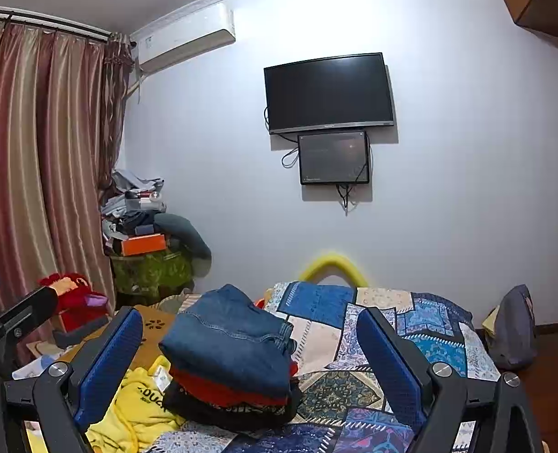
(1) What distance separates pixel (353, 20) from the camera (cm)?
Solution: Roughly 132.1cm.
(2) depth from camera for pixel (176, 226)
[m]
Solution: The depth is 1.658m.
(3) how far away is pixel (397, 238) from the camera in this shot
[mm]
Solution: It's about 1484mm away.
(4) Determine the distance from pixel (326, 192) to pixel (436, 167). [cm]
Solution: About 65.3cm.
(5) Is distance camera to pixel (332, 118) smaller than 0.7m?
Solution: no
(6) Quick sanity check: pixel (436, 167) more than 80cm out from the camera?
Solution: yes
